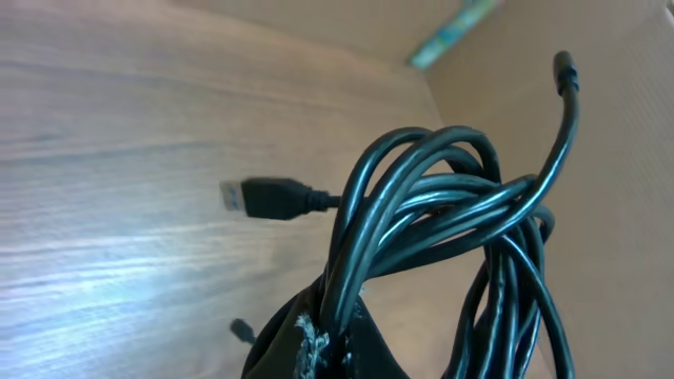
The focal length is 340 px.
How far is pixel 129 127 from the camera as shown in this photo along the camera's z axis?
1.378 ft

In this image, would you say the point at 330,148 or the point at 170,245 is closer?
the point at 170,245

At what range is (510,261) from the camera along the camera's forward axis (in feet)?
0.368

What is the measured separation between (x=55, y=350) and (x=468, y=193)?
38.5cm

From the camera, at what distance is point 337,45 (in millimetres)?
736

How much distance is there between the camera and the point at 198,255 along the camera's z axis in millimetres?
406

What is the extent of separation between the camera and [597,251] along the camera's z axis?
0.623 meters

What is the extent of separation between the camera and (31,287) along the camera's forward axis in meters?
0.312

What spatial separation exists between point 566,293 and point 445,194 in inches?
28.96

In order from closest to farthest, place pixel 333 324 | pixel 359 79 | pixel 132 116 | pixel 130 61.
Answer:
pixel 333 324 → pixel 132 116 → pixel 130 61 → pixel 359 79

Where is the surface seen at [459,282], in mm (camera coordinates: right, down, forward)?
(232, 177, 650)

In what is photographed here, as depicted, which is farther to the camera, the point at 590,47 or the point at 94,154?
the point at 590,47

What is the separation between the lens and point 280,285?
0.449 metres

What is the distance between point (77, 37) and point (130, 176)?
0.654 feet

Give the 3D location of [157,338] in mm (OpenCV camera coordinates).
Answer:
(-187, 153, 351)

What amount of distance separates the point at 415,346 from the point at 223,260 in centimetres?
32.5

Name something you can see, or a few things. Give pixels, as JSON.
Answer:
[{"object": "USB plug", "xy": [263, 197]}, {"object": "cables", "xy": [442, 200]}]

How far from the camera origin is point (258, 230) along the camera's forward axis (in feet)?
1.516
